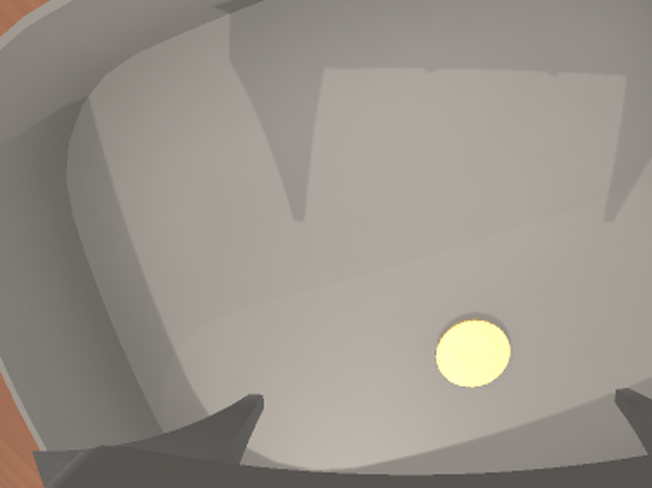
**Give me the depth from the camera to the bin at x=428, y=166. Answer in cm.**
About 14.5 cm

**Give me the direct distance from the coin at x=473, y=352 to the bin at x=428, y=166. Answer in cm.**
About 6.0 cm

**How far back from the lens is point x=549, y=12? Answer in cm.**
About 12.9 cm

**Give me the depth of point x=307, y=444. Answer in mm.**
About 173 mm

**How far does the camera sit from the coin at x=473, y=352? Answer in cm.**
About 15.4 cm

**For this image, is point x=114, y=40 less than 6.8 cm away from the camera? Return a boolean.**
False

